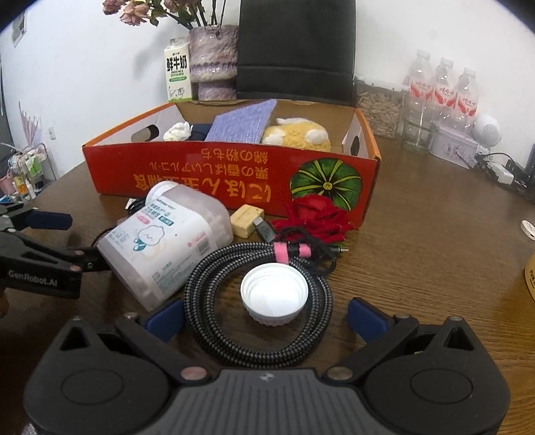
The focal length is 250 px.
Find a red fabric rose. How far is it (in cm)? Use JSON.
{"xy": [314, 214], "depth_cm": 18.0}
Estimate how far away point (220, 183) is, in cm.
21.9
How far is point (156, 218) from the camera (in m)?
0.158
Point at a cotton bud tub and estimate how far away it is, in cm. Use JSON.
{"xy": [167, 241], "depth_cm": 14.3}
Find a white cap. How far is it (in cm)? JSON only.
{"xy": [273, 294], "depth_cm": 14.6}
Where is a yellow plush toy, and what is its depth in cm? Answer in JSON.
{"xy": [297, 134], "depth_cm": 27.0}
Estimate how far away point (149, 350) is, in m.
0.063
